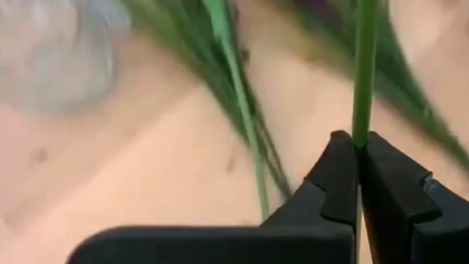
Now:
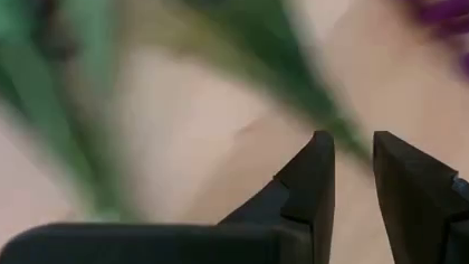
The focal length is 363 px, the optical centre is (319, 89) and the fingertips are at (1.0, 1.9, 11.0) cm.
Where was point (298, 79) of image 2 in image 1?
[400, 88]
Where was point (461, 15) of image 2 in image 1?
out of view
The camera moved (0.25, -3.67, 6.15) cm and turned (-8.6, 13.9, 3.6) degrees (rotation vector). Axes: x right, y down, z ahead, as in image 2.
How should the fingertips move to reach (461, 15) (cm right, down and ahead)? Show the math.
Match in image 1: out of view, so can't triangulate
Depth ≈ 21.8 cm
Right of the camera = (x - centre x) · depth / focal length = (461 - 319) · 21.8 / 363 = 8.5 cm
Down from the camera = (y - centre y) · depth / focal length = (15 - 89) · 21.8 / 363 = -4.4 cm
From the fingertips = (right, down, depth) - fingertips = (8.5, -4.4, 21.8) - (1.0, 1.9, 11.0) = (7.5, -6.3, 10.8) cm
Between the fingers? no
